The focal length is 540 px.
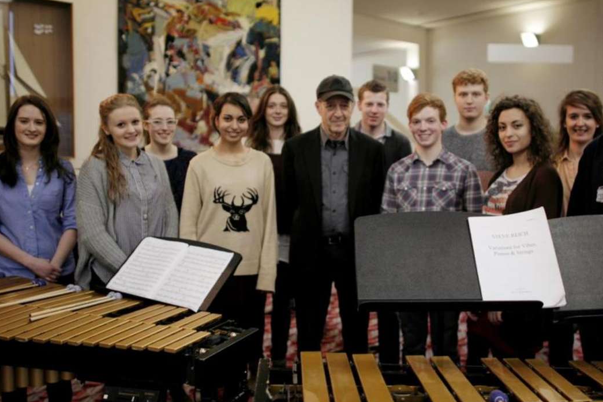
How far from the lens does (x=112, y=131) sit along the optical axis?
2.90 m

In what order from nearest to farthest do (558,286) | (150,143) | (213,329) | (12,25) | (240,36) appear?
(558,286)
(213,329)
(150,143)
(12,25)
(240,36)

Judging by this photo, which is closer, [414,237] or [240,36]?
[414,237]

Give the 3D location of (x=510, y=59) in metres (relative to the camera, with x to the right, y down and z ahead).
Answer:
(2.84, -1.93, 7.15)

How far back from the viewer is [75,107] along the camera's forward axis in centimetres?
501

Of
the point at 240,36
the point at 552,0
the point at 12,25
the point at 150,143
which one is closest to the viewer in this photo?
the point at 150,143

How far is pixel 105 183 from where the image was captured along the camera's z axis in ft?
9.20

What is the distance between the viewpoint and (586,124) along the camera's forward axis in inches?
118

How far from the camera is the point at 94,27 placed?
507 centimetres

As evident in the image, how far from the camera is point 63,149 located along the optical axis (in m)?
4.97

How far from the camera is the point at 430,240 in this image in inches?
73.6

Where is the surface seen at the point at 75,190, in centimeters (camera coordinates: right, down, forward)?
(-121, -6, 301)

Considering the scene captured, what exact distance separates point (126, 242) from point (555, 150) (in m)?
2.28

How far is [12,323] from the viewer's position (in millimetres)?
2045

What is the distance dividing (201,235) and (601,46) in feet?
29.9

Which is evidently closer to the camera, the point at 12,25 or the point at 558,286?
the point at 558,286

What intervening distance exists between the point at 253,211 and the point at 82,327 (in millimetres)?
1276

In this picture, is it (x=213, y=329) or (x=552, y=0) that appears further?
(x=552, y=0)

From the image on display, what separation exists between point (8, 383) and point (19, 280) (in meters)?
0.69

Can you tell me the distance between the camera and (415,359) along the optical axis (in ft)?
6.01

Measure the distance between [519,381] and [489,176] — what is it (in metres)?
2.04

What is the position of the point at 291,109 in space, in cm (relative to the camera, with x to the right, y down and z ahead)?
(-7, -65, 388)

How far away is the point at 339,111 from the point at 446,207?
2.75 feet
